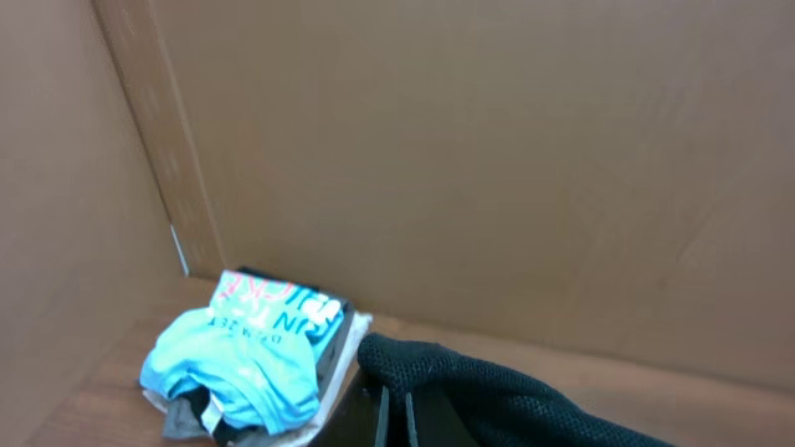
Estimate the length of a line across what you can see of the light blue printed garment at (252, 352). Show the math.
Actual size: about 22.5 cm
Endpoints: (166, 329), (314, 369)
Apparent size = sqrt((314 - 166)^2 + (369 - 329)^2) = 153 px
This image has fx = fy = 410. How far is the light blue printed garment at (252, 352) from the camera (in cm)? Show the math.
Distance = focal length * actual size / apparent size = 410 * 22.5 / 153 = 60.3 cm
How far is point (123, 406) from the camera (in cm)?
64.3
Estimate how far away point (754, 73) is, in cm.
46.4
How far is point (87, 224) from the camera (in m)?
0.626
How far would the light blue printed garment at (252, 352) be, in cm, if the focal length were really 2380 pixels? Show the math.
Distance = focal length * actual size / apparent size = 2380 * 22.5 / 153 = 350.0 cm
